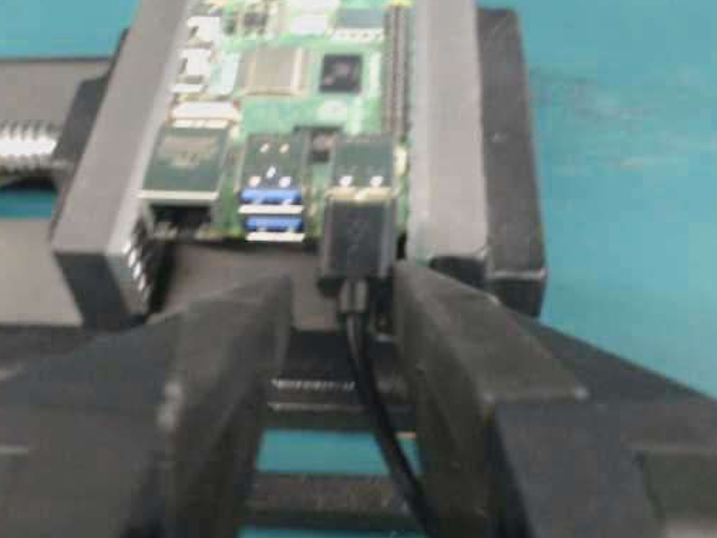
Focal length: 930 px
Q1. Looking at this photo, what's the depth of the surface at 390,190 (centimetres)? No need to be exact. Reply in plain English.
A1. About 18 cm.

Q2. Looking at this photo, what's the depth of the surface at 640,236 (centimetres)? No need to be exact. Reply in plain English.
A2. About 26 cm.

Q3. Looking at this photo, what's the depth of the surface at 335,403 (centimetres)? No need to be exact. Reply in plain English.
A3. About 22 cm.

